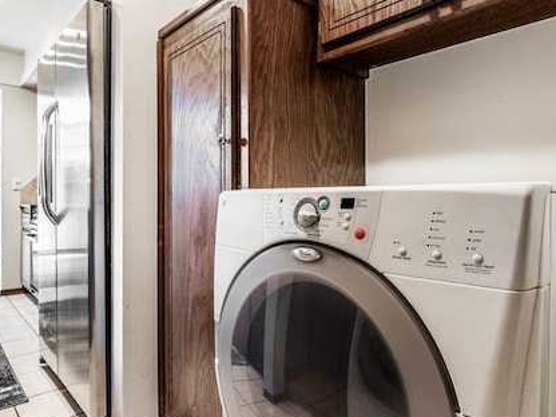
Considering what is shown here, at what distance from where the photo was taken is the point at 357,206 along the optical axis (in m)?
0.83

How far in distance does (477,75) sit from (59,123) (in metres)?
1.88

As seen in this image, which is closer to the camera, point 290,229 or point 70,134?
point 290,229

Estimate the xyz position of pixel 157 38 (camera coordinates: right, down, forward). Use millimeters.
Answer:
(-543, -762, 1692)

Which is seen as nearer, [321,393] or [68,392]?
[321,393]

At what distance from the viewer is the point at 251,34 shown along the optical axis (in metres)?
1.29

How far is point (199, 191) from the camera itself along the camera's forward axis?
1.49 metres

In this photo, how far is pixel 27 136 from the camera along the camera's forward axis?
4.02 m

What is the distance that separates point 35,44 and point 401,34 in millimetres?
3750

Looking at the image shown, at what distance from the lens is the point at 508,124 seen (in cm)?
139

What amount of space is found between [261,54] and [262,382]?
995 millimetres

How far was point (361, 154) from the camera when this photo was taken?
170 centimetres

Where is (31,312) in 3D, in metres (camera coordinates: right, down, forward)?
(-2.26, 0.95, 3.36)

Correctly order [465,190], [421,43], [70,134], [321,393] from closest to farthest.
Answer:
[465,190] < [321,393] < [421,43] < [70,134]

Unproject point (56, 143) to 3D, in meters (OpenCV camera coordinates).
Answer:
(-1.20, -0.35, 1.98)

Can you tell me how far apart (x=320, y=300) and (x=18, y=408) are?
1.86 meters

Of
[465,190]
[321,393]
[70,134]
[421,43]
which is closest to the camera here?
[465,190]

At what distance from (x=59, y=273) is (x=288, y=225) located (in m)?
1.62

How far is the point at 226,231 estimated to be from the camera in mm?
1127

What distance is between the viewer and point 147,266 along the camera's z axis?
1.69 meters

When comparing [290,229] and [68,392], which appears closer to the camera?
[290,229]

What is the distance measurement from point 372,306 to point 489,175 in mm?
869

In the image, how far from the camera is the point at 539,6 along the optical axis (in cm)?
121
